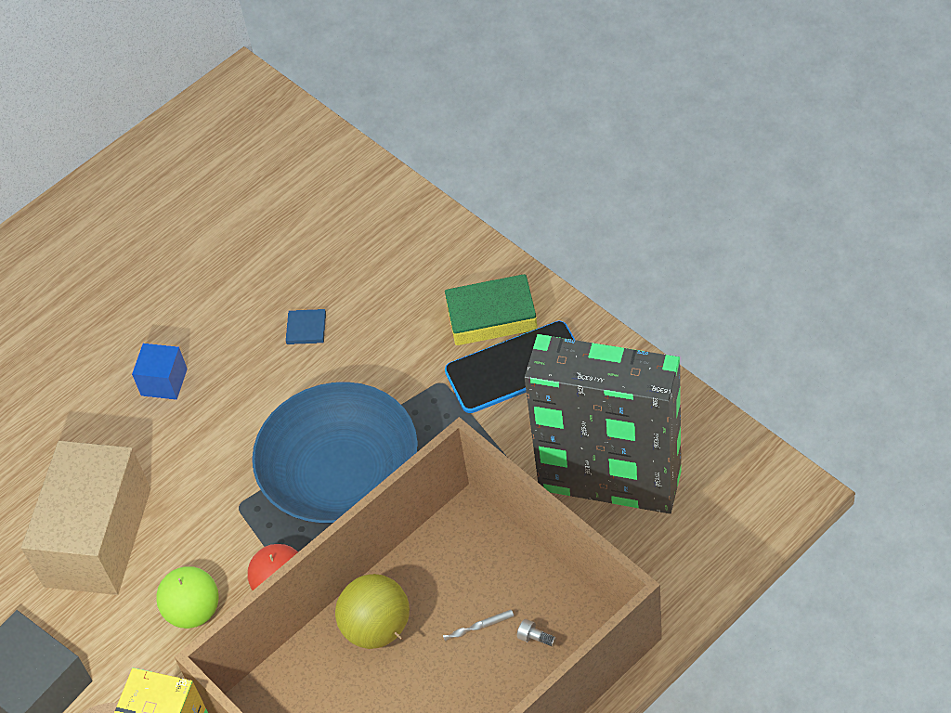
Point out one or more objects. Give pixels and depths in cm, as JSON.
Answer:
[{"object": "cube", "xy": [160, 371], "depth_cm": 223.0}]

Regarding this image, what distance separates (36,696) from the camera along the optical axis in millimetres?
1980

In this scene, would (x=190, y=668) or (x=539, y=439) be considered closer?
(x=190, y=668)

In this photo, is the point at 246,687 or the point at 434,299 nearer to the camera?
the point at 246,687

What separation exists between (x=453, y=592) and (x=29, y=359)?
0.633 meters

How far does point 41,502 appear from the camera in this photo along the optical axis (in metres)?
2.086

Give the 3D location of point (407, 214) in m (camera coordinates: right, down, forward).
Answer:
(-0.087, -0.180, 2.395)

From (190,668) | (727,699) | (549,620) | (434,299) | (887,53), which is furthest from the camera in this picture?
(887,53)

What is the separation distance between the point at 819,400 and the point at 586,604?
1.150 meters

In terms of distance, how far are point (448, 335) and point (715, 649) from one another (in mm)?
836

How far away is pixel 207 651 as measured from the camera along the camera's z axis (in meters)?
1.945

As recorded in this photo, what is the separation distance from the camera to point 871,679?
9.173 ft

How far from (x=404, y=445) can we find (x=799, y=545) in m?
0.458

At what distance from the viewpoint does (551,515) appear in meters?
2.006

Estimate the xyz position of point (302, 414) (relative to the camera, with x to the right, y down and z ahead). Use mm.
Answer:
(-202, 68, 2199)

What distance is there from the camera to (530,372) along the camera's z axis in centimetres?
195.8

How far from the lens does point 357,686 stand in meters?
2.014

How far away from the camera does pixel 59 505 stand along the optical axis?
208.1 centimetres
